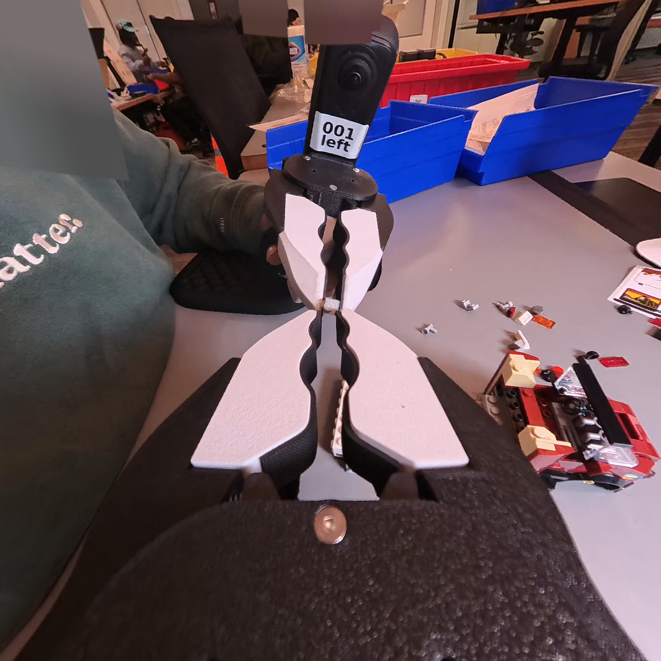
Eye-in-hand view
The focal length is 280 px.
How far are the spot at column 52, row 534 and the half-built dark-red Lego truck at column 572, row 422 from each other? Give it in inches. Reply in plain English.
The actual distance between the spot at column 52, row 534 and the half-built dark-red Lego truck at column 572, row 422 is close to 12.2 inches.
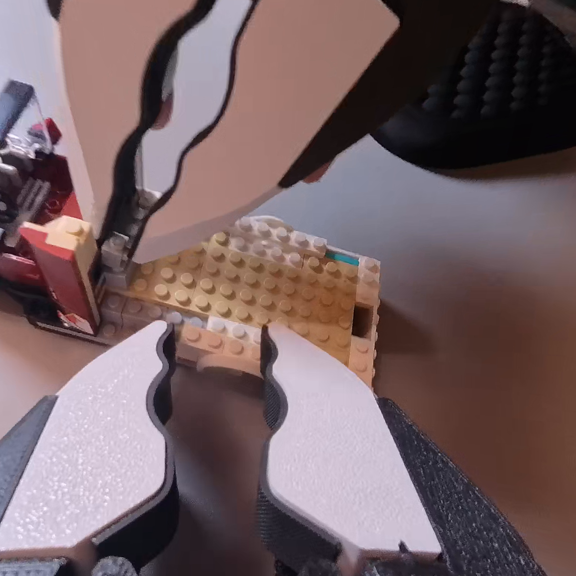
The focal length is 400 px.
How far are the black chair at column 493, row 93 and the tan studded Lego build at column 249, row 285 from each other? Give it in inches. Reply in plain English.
The actual distance between the black chair at column 493, row 93 and the tan studded Lego build at column 249, row 285 is close to 8.3 inches.
